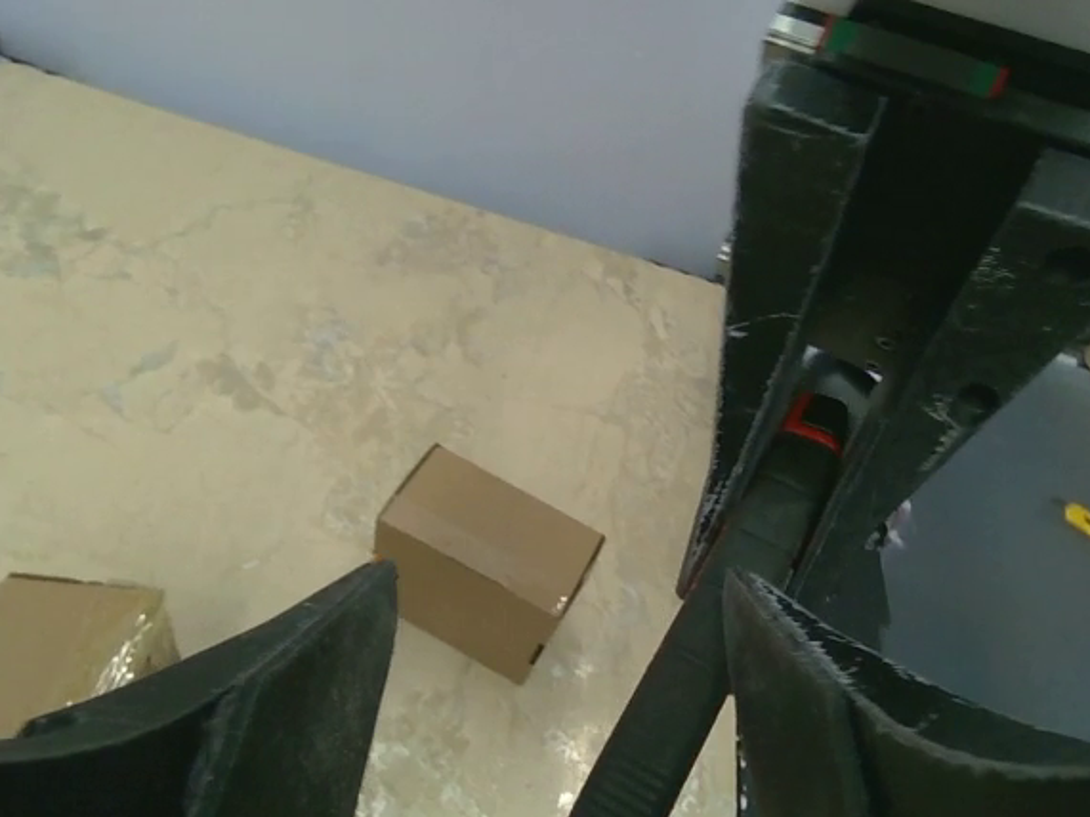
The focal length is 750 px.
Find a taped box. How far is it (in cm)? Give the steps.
Pixel: (493, 564)
Edge pixels: (383, 509), (566, 612)
Size in the image = sqrt((566 - 383)^2 + (612 - 509)^2) = 210 px
Real size: about 10.9 cm
Depth = focal length * real size / size in the image = 750 * 10.9 / 210 = 38.9 cm
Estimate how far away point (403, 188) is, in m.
0.714
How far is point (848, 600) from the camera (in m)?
0.565
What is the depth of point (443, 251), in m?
0.676
